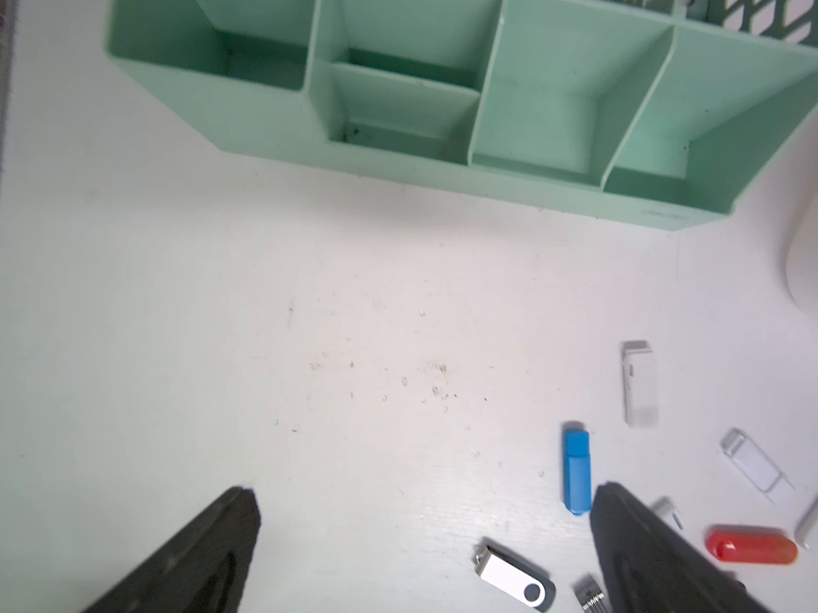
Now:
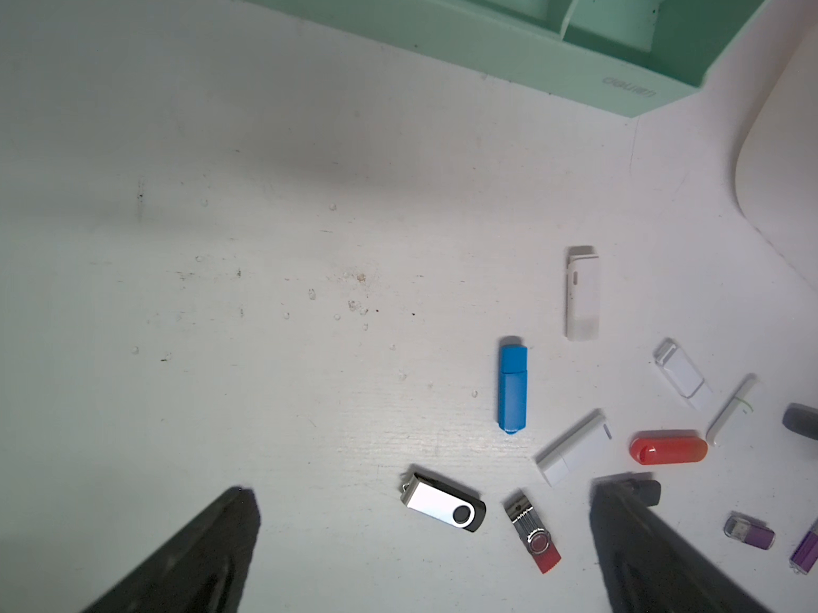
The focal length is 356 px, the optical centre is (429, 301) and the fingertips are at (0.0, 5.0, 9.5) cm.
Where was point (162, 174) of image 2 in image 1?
[305, 293]
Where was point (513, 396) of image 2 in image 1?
[578, 478]
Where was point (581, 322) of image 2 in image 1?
[640, 410]
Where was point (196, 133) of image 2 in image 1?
[330, 265]
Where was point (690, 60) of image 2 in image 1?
[719, 191]
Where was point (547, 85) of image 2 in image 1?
[594, 214]
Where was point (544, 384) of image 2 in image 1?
[608, 468]
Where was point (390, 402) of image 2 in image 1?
[465, 476]
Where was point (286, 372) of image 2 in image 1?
[381, 445]
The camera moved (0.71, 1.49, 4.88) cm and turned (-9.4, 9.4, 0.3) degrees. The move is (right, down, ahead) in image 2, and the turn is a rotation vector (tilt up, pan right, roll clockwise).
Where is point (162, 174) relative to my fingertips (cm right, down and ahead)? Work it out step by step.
Same point in image 1: (305, 293)
Lens distortion: small
Without the rotation = (305, 293) rotated by (9.4, -9.4, -0.3) degrees = (232, 232)
Disparity in x = 232 - 162 = 70 px
Pixels from centre = 232 - 429 = -197 px
Depth = (focal length × move right - pixels from centre × move ahead) / disparity = (356 × 0.71 - (-197) × 4.88) / 70 = (252.76 - (-961.36)) / 70 = 1214.12 / 70 = 17.3 cm
Right of the camera ≈ -13.0 cm
Down from the camera ≈ -5.8 cm
Offset = (right, down, depth) - fingertips = (-13.0, -5.8, 17.3) - (0.0, 5.0, 9.5) = (-13.0, -10.8, 7.8) cm
Between the fingers? no
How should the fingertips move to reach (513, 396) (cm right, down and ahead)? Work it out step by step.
Same point in image 1: (578, 478)
Lens distortion: small
Without the rotation = (578, 478) rotated by (9.4, -9.4, -0.3) degrees = (507, 403)
Disparity in y = 403 - 396 = 7 px, too small to triangulate
Depth ≈ 22.2 cm
Right of the camera ≈ 5.3 cm
Down from the camera ≈ 5.6 cm
Offset = (right, down, depth) - fingertips = (5.3, 5.6, 22.2) - (0.0, 5.0, 9.5) = (5.3, 0.6, 12.7) cm
Between the fingers? no
